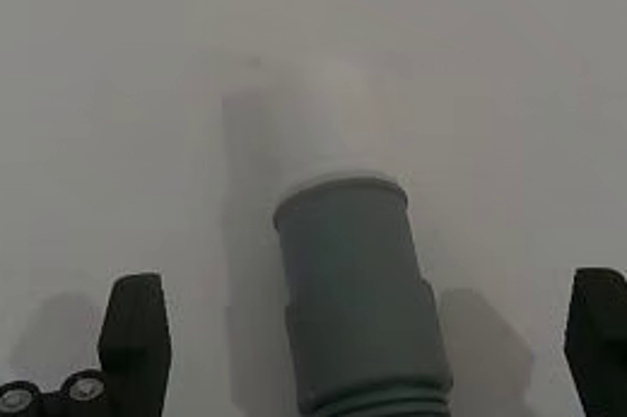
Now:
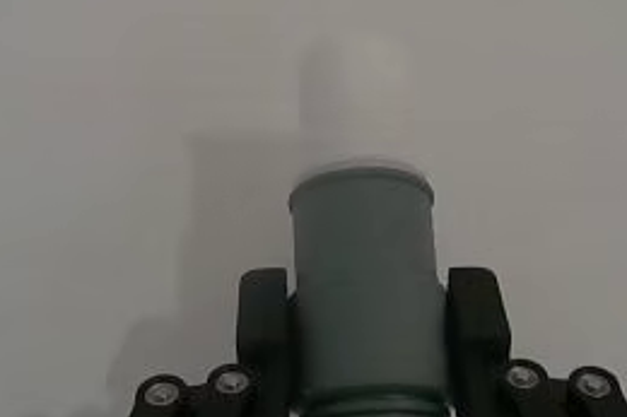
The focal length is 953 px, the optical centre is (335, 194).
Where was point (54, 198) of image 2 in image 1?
[112, 148]
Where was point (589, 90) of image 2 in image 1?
out of view
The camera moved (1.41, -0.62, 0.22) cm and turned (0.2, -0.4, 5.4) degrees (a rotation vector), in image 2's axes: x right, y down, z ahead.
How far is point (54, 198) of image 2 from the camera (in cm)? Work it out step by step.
Match in image 1: (112, 148)
Lens distortion: small
Corrected for the turn = (112, 148) rotated by (-0.2, 0.4, -5.4) degrees = (116, 172)
Parallax in x = 116 − 54 = 62 px
Pixels from centre = 116 − 335 = -219 px
Depth = (focal length × move right − pixels from centre × move ahead) / parallax = (953 × 1.41 − (-219) × 0.22) / 62 = (1343.73 − (-48.18)) / 62 = 1391.91 / 62 = 22.5 cm
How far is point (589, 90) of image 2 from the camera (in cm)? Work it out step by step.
Match in image 1: out of view, so can't triangulate
Depth by eye ≈ 22.1 cm
